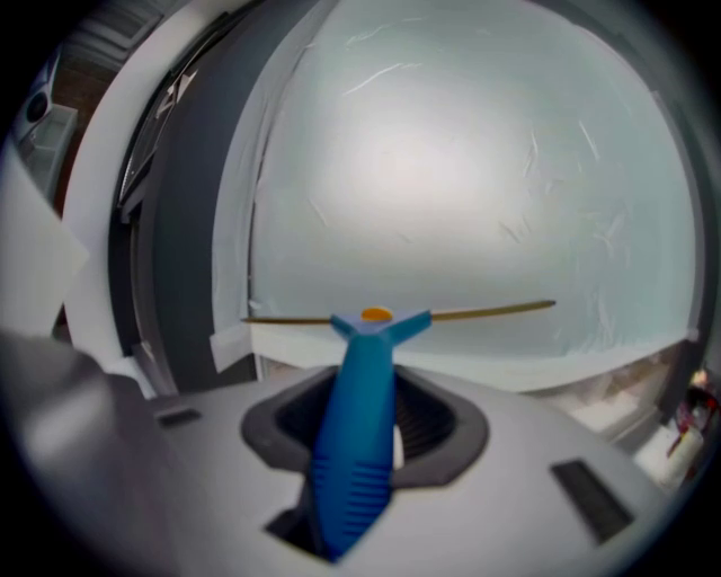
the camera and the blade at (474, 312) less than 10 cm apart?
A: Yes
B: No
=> B
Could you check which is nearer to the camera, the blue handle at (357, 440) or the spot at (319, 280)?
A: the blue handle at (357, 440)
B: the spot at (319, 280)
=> A
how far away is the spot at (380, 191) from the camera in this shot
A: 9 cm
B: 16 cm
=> B
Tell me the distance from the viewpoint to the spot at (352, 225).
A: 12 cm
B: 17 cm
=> B
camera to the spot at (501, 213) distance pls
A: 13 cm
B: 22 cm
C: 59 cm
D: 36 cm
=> A
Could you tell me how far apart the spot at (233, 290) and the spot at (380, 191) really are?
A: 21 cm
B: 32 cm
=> A
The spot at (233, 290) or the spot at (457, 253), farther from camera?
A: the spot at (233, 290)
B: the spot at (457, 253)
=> A
